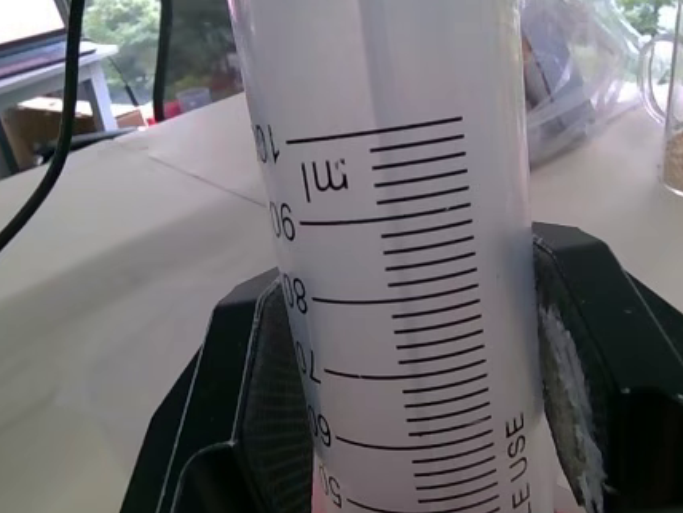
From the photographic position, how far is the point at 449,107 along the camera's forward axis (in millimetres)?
71

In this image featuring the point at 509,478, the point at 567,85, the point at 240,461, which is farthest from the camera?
the point at 567,85

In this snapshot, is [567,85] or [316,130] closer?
[316,130]

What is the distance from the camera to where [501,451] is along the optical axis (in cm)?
8.3

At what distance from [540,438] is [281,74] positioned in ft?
0.20

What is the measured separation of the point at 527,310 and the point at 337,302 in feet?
0.08

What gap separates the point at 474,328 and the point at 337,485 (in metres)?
0.03

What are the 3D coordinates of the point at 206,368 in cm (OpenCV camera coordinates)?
(-1.5, 1.3, 7.2)

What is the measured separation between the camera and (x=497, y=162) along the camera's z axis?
0.07 m

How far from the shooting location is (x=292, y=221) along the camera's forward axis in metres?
0.08

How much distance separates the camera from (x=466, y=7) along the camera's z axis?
0.07m

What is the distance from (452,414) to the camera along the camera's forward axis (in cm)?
7.9

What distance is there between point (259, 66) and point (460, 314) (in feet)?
0.13

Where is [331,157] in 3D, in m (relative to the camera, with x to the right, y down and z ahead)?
(-0.001, -0.011, 0.072)

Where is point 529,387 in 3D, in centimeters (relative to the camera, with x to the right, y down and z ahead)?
(2.5, 1.7, 8.4)

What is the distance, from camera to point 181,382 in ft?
0.23

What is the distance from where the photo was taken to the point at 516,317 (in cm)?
8.0

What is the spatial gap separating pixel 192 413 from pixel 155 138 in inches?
27.42

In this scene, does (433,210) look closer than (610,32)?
Yes

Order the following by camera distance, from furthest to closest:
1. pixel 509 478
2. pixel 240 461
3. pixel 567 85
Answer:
pixel 567 85 > pixel 509 478 > pixel 240 461

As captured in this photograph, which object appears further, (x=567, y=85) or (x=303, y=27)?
(x=567, y=85)

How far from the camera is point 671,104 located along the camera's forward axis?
1.392 feet
